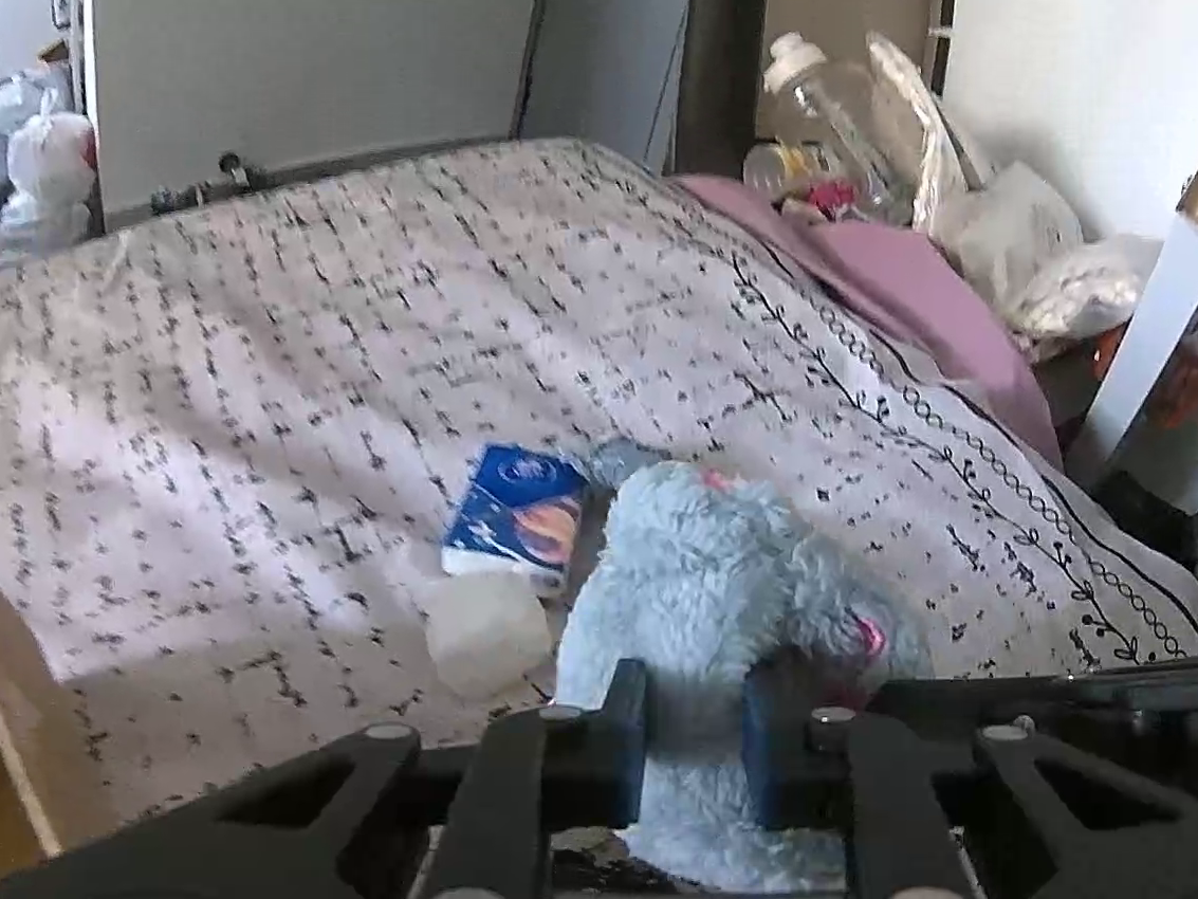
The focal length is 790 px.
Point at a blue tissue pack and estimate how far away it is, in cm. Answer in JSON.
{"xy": [519, 521], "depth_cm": 32.4}
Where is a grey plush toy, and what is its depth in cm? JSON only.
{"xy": [710, 569], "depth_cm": 15.5}
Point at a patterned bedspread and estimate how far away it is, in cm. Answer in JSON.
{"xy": [287, 379], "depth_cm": 38.0}
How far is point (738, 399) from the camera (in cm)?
45.3
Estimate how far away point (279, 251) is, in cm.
45.9
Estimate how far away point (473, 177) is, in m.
0.558
